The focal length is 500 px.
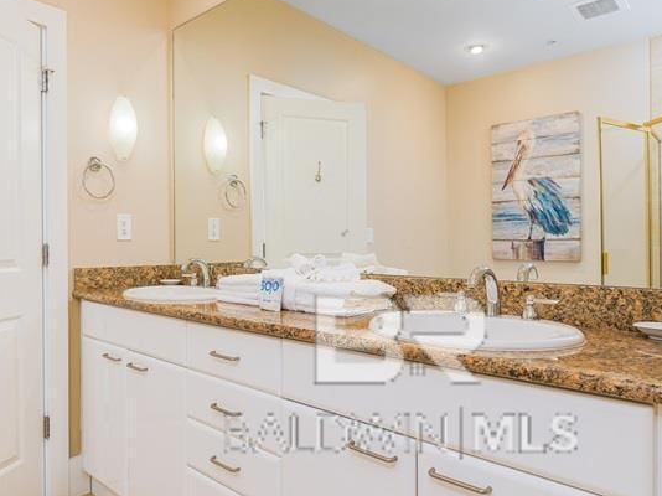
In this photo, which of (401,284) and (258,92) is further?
(258,92)

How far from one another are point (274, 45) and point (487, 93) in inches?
39.7

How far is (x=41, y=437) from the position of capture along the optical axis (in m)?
1.90

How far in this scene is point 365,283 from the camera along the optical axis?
5.31 feet

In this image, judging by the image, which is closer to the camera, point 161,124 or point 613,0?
point 613,0

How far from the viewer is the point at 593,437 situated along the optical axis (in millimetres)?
776

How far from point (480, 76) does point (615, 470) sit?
1.10m

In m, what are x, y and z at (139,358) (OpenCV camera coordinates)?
(-0.65, 0.38, 1.69)

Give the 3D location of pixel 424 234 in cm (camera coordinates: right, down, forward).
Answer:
(30, -4, 163)

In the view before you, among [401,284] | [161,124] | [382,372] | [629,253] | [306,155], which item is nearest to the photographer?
[382,372]

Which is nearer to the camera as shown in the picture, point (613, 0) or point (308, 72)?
point (613, 0)

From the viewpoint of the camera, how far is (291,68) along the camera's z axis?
2042 mm

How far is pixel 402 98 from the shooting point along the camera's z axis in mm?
1687

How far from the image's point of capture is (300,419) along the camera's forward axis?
1.18 meters

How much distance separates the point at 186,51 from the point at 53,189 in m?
0.94

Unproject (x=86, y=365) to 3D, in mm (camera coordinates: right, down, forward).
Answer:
(-988, 473, 1988)

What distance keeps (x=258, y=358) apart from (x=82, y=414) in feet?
3.89

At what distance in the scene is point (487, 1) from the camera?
1.46 m

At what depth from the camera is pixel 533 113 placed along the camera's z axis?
138cm

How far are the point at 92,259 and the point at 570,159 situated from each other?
1.82 meters

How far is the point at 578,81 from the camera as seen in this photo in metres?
1.31

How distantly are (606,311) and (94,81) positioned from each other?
208cm

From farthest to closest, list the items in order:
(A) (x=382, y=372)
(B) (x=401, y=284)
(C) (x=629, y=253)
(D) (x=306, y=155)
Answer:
(D) (x=306, y=155), (B) (x=401, y=284), (C) (x=629, y=253), (A) (x=382, y=372)
